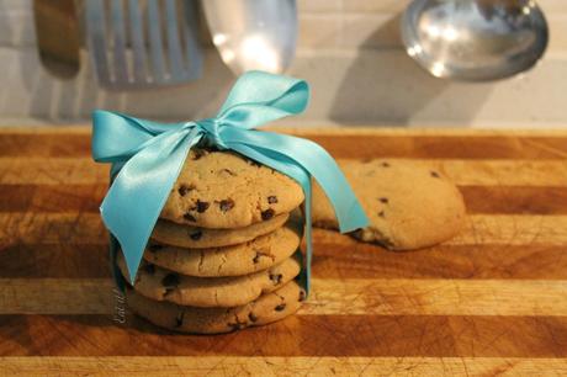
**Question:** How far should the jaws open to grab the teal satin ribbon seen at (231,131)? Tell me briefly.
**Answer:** Roughly 9.2 cm.

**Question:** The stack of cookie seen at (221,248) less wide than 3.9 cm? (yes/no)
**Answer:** No

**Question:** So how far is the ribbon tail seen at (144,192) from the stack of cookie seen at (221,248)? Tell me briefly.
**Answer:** 3.8 cm

